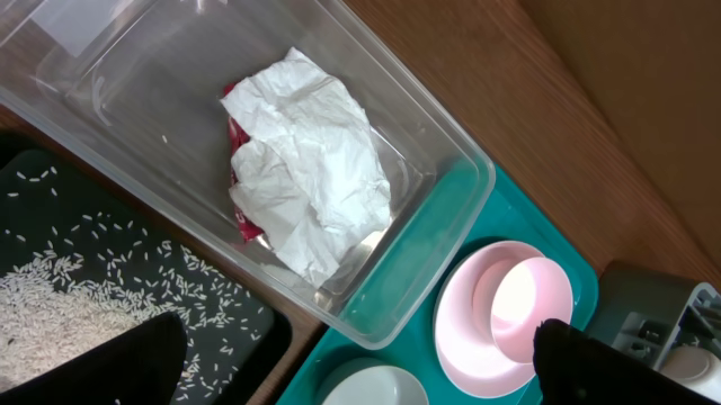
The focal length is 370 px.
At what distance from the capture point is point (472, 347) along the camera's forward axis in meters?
0.434

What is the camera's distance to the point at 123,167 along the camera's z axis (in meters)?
0.295

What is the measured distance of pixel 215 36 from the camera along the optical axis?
0.319 m

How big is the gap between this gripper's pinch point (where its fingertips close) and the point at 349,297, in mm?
284

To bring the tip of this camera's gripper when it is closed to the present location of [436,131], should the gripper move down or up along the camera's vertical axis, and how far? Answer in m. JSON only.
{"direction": "up", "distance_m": 0.097}

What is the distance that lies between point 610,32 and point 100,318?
23.00 inches

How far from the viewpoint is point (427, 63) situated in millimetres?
401

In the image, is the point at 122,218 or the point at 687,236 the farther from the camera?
the point at 687,236

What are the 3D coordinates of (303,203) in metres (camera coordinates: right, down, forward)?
(-0.048, -0.001, 0.301)

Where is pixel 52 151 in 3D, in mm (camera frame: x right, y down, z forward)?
(-242, -41, 283)

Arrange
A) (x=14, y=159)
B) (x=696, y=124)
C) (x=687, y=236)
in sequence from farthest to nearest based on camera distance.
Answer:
(x=687, y=236), (x=696, y=124), (x=14, y=159)

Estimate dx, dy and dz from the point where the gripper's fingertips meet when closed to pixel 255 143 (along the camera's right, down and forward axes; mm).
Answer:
(-82, -80, 188)

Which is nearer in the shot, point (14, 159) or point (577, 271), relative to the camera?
point (14, 159)

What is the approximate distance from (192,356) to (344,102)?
0.263m

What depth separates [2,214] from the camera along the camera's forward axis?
0.898 feet

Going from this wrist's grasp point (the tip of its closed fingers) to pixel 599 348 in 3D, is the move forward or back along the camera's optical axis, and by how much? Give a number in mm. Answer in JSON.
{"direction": "back", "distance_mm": 21}

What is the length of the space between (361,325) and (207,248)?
161 mm

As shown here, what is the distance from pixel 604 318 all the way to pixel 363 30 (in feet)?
1.556

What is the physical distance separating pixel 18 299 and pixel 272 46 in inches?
11.40

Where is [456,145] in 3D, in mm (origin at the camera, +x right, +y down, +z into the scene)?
(79, -49, 308)

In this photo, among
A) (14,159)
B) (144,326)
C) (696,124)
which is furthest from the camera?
(696,124)

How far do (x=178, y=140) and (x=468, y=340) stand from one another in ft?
1.231

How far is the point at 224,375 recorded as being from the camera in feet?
1.105

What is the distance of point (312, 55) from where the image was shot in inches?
13.16

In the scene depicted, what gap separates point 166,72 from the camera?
12.06 inches

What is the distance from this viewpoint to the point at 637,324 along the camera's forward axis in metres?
0.448

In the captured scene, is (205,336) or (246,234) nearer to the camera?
(246,234)
